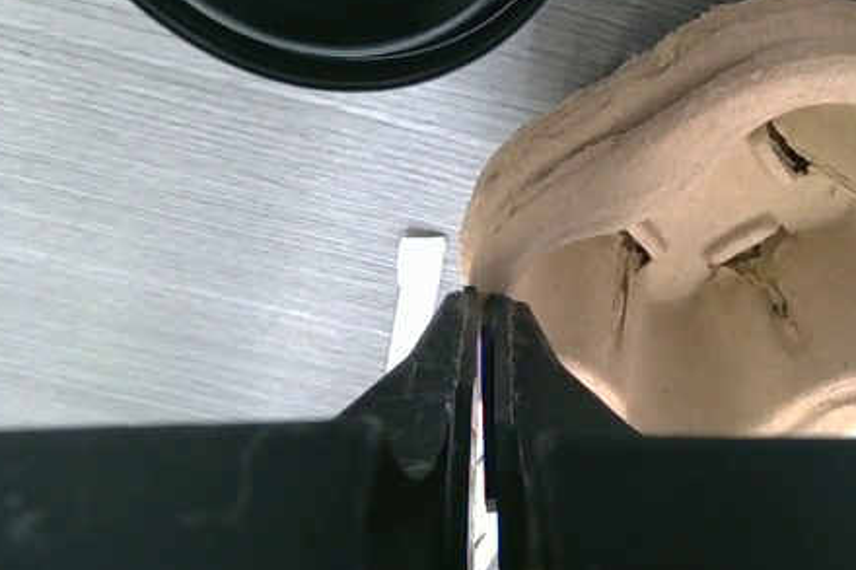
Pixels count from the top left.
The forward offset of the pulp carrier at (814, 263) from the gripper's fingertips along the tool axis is 22 mm.
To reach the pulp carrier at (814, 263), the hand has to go right.
